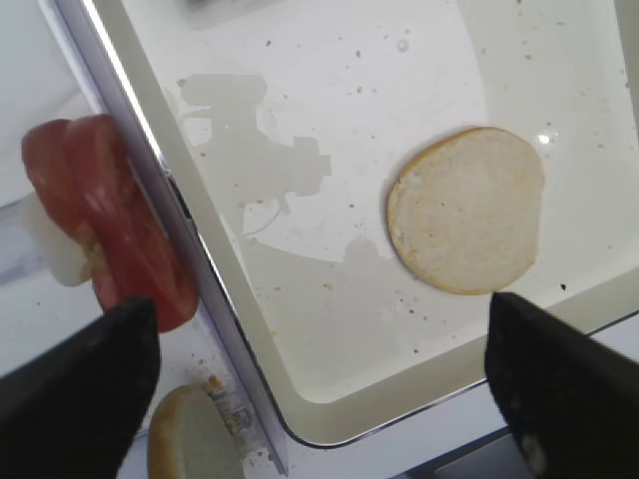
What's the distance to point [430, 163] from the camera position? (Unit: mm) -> roughly 248 mm
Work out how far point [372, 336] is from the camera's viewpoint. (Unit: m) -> roughly 0.277 m
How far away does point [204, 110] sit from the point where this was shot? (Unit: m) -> roughly 0.232 m
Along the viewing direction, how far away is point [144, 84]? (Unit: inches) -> roughly 8.7 in
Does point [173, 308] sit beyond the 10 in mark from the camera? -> nope
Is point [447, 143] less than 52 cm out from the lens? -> yep
